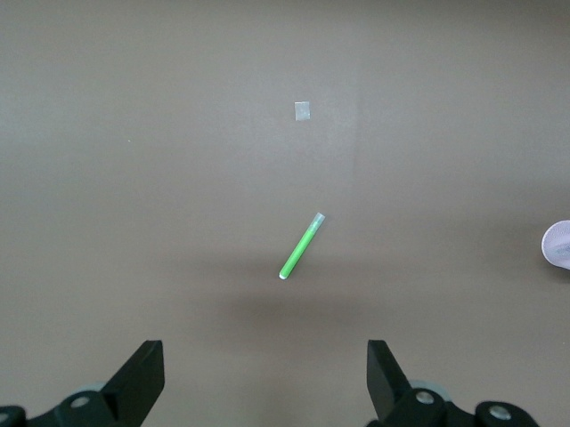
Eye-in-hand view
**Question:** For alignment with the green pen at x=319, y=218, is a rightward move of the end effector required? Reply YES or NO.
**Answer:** YES

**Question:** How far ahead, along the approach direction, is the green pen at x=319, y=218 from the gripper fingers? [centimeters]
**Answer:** 43.1 cm more.

